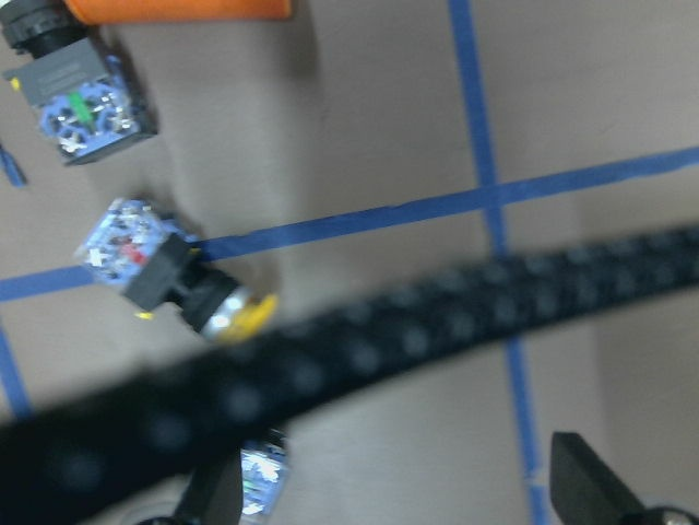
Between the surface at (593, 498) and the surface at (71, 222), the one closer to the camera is the surface at (593, 498).
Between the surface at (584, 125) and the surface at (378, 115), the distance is 3.9 in.
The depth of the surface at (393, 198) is 9.4 in.
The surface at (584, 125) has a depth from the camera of 9.5 in.
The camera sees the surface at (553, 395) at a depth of 10.4 in.
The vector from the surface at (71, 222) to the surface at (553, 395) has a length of 9.9 in.
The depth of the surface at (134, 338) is 9.4 in.
